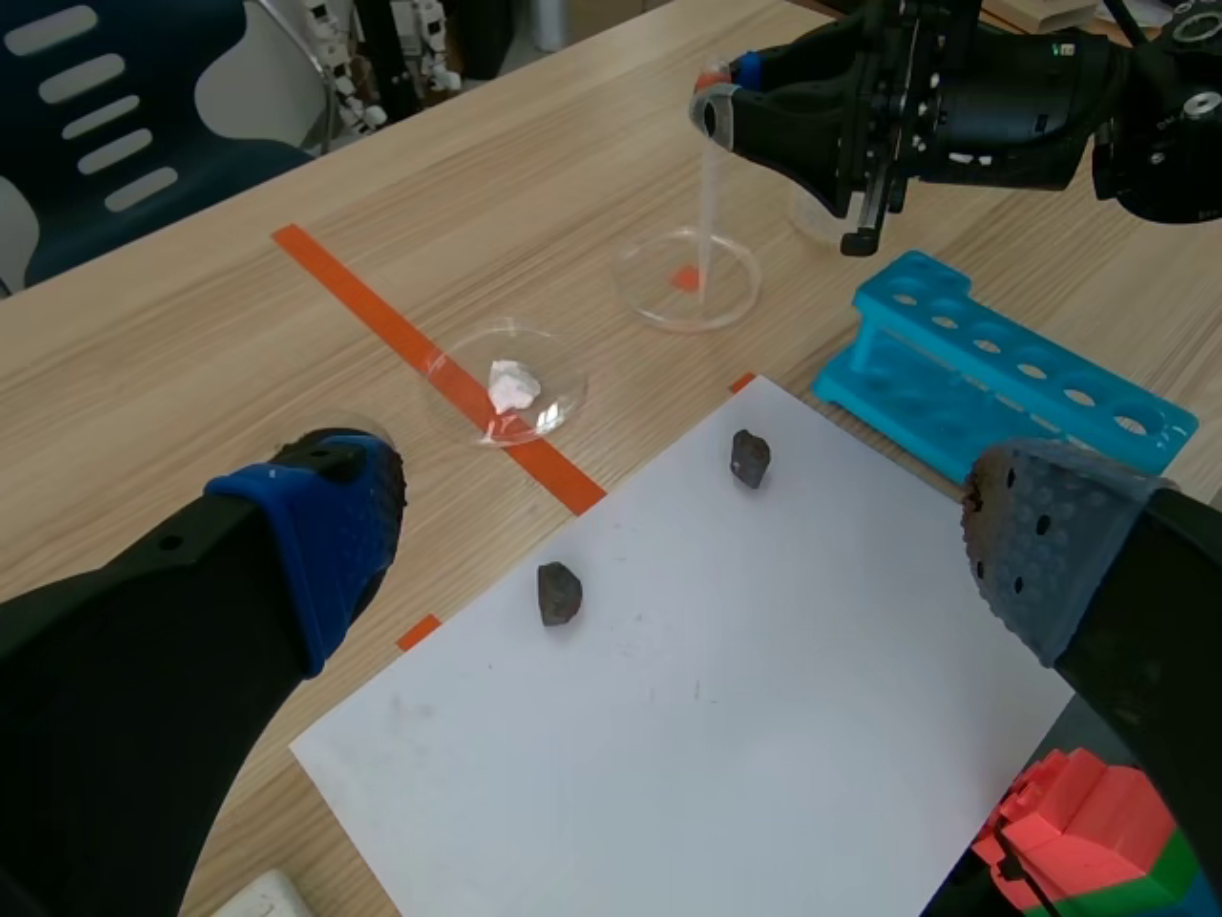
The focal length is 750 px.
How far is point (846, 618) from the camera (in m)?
0.334
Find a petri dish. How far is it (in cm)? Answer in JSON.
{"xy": [461, 409], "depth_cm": 41.4}
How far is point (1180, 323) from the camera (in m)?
0.446
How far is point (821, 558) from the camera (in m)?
0.353
